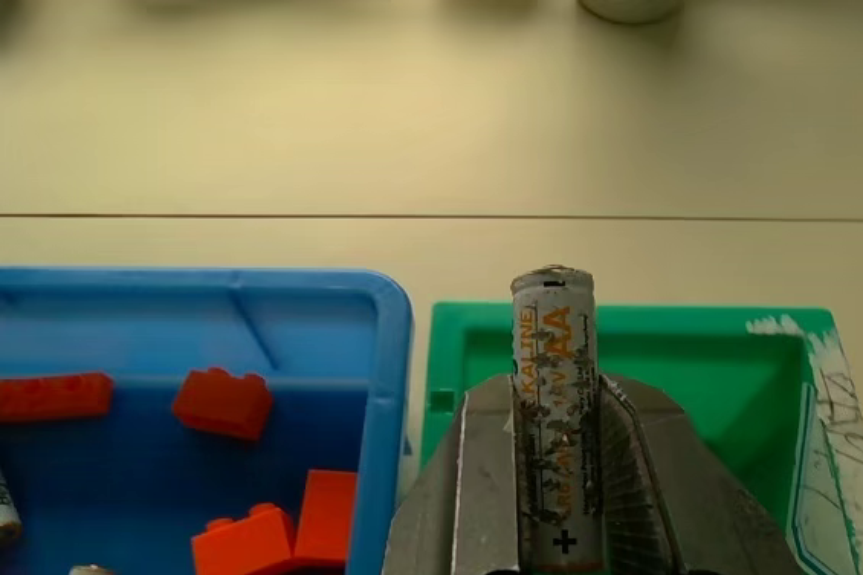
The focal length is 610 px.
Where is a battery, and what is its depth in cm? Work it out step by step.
Position in the image: (555, 337)
Endpoints: (552, 266), (562, 572)
Size in the image = √((562 - 552)² + (572 - 266)²) = 306 px
Physical size ≈ 4.5 cm
Depth = focal length × physical size / size in the image = 610 × 4.5 / 306 = 9.0 cm
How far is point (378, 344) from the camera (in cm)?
18.4
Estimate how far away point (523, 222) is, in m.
0.290
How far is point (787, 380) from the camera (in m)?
0.182
